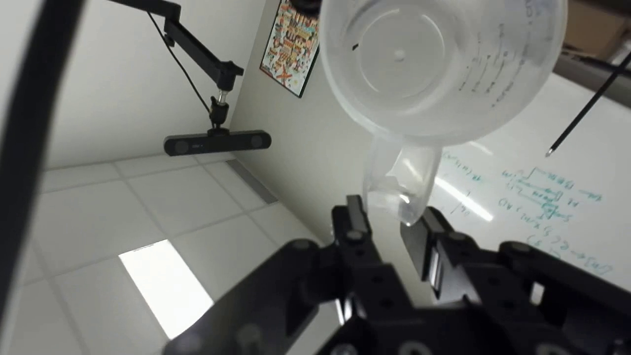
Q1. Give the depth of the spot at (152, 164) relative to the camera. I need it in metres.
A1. Approximately 3.245 m.

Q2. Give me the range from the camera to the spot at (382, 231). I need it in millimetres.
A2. Approximately 3444 mm.

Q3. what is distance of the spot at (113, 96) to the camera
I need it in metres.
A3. Approximately 2.646 m.

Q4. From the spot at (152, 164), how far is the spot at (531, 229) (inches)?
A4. Approximately 118.9 in.

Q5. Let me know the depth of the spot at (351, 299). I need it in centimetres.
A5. Approximately 10.2 cm.

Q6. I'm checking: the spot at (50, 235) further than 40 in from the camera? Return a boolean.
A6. True

